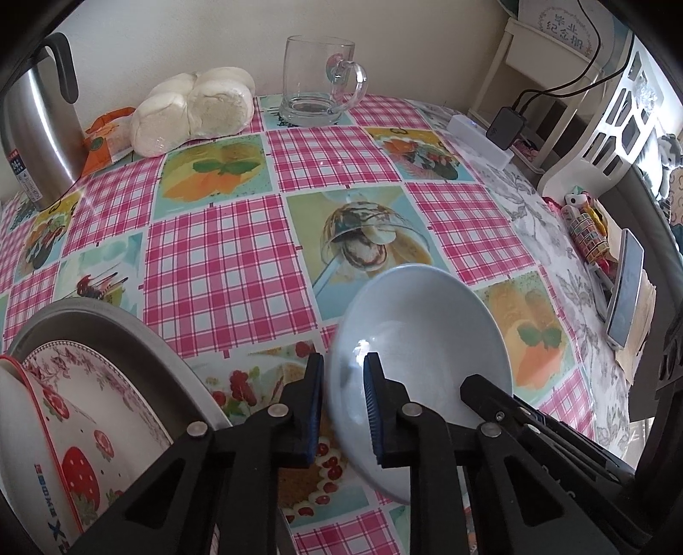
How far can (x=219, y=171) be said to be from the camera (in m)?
0.215

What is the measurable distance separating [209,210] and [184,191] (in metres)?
0.042

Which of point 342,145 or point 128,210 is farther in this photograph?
point 342,145

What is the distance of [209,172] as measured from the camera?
0.213 m

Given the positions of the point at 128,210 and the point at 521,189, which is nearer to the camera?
the point at 128,210

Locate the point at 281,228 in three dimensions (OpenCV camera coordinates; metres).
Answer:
(-0.046, -0.051, 0.197)

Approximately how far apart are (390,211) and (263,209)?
0.111 metres

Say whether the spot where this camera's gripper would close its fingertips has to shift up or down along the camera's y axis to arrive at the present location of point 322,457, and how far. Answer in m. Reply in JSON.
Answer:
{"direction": "down", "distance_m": 0.061}

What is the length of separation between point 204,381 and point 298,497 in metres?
0.090

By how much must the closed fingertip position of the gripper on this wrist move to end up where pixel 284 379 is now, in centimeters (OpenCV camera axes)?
(-3.3, 1.7, 1.9)

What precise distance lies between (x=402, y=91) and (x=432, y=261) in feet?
1.372

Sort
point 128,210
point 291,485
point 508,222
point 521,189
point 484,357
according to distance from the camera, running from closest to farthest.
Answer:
point 291,485 → point 484,357 → point 128,210 → point 508,222 → point 521,189

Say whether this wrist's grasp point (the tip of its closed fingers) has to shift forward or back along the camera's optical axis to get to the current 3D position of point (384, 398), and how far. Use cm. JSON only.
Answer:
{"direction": "back", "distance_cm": 4.4}

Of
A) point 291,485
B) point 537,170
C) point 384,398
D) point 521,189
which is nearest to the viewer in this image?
point 384,398

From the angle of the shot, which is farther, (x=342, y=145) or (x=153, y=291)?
(x=342, y=145)

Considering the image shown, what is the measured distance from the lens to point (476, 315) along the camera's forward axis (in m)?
0.145

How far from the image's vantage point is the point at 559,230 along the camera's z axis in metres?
0.291

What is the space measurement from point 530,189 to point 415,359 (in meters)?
0.379

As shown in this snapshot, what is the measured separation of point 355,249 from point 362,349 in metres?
0.088

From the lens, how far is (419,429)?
0.068 meters

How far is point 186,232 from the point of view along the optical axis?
0.182 metres

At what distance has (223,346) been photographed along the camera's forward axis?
0.495ft

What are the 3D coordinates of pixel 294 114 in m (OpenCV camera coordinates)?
(-0.057, -0.223, 0.267)

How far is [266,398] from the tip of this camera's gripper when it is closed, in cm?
5.3

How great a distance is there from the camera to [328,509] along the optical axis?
0.116 meters

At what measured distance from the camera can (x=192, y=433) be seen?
6.3 centimetres

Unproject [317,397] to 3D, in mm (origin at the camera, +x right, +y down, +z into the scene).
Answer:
(-8, 37, 89)
